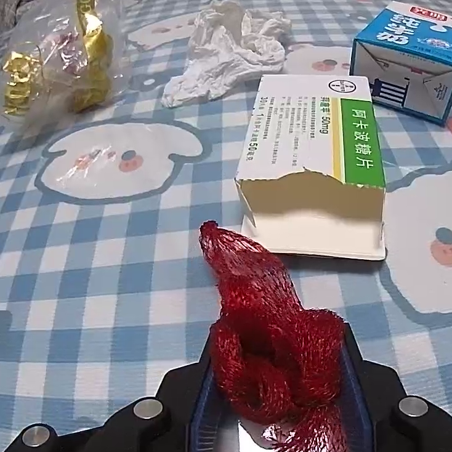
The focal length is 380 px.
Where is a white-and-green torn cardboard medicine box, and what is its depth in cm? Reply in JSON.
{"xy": [311, 173], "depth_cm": 14.9}
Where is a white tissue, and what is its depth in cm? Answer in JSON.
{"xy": [236, 46], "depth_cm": 23.4}
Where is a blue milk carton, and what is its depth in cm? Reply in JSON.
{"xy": [410, 52], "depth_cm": 18.1}
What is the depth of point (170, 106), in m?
0.220
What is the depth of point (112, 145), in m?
0.201
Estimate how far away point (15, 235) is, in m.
0.164
